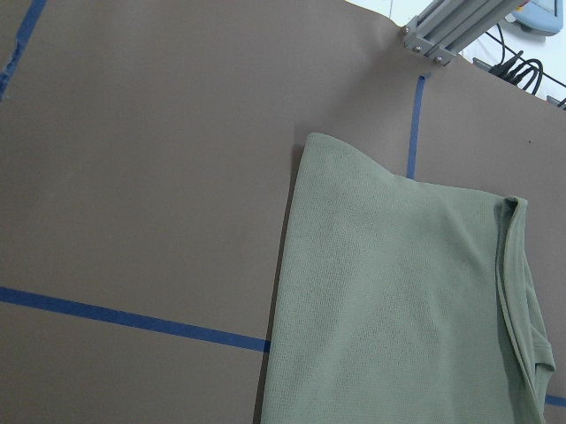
The camera's distance to point <508, 234> is greater than its distance to point <202, 19> by 3.1 in.
The range from the camera to point <531, 126> is 22.1 in.
The range from the camera to point <255, 161> is 15.6 in.
The image puts point <137, 60> at a depth of 14.9 in.
Point <416, 361> sits 16.0 in from the camera.
